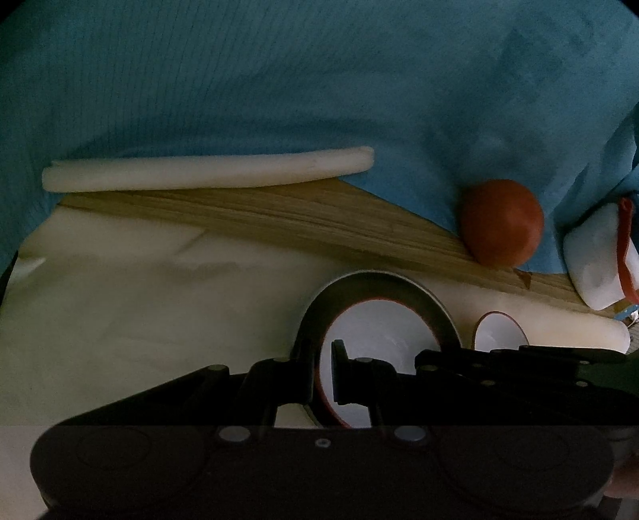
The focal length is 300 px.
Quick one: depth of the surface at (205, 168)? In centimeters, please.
15.1cm
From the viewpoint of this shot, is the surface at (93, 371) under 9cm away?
no
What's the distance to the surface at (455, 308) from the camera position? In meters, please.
0.262m
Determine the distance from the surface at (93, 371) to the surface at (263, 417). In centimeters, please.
14.0cm
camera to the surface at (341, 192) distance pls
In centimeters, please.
20.5cm
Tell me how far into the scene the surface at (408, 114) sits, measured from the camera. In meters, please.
0.196m
